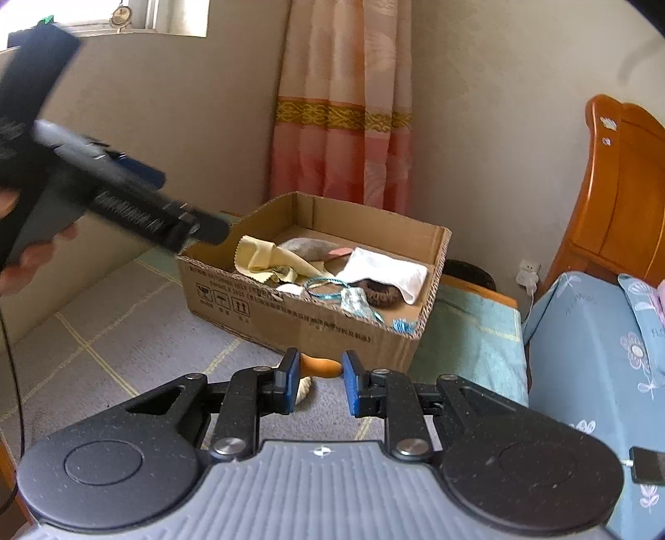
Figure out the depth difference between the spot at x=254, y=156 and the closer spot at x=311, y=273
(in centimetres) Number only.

32.0

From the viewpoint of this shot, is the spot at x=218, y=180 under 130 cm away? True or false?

True.

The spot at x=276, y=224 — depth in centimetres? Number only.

46.1

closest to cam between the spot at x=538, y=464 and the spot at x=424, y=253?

spot at x=538, y=464

